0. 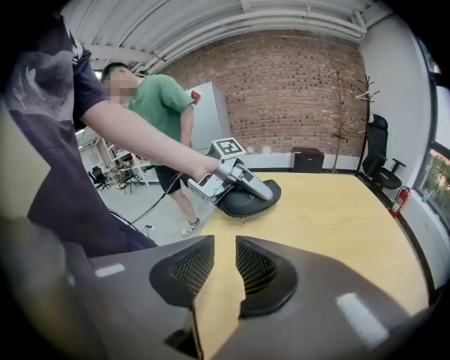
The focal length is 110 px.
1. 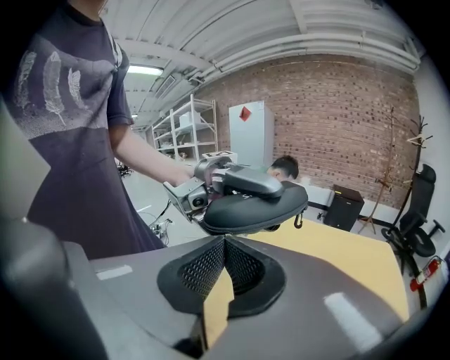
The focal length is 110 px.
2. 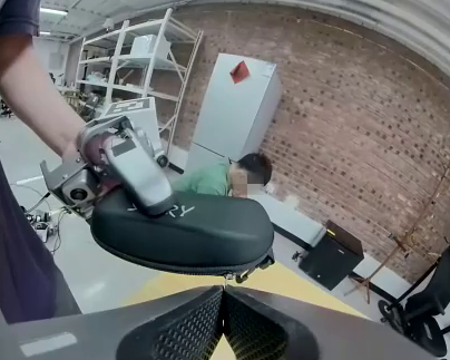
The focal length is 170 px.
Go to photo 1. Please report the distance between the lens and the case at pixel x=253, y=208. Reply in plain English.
The case at pixel x=253, y=208 sits about 0.114m away.
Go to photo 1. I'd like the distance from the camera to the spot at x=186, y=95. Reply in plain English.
2.338m from the camera.
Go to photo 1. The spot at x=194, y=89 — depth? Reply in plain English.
That's 2.095m.
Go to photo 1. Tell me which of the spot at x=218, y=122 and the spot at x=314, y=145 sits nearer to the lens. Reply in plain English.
It's the spot at x=314, y=145.
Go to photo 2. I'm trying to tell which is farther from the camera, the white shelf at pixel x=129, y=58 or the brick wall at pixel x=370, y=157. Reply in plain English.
The white shelf is farther.
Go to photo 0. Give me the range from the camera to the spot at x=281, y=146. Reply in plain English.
1.630m, roughly.
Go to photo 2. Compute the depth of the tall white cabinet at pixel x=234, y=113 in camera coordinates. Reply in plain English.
Roughly 1.329m from the viewpoint.
